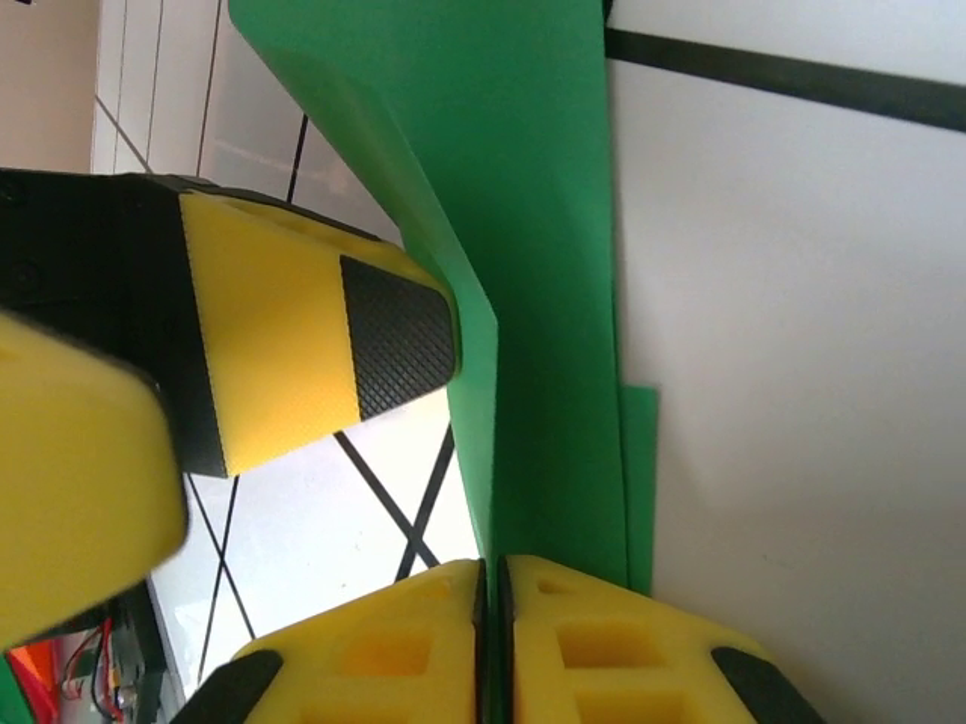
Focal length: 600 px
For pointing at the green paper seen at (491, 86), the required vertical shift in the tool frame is up.
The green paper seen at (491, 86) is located 3 inches from the end effector's fingertips.
